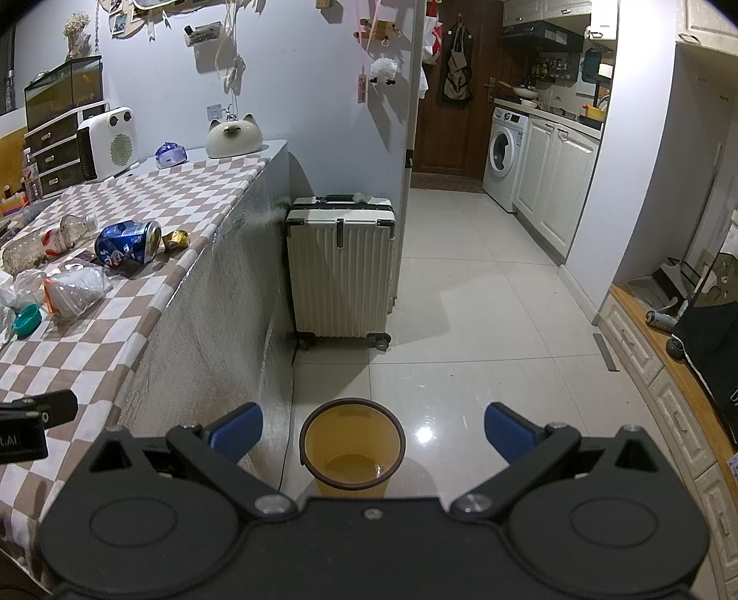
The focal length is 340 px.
How far back from the lens is the spot at pixel [520, 251]? [meters] Digits only.
=> 2.079
dist the spot at pixel [571, 92] to the spot at pixel [591, 447]? [meters] Digits only.
=> 3.123
the depth at the spot at pixel [638, 203]? [meters] Digits only.
=> 1.140
camera to the spot at pixel [323, 88] distance pls
[meters] Digits only.
=> 0.923
Along the viewing direction, how far away is the spot at pixel [591, 447]? [meters] Digits only.
=> 0.076
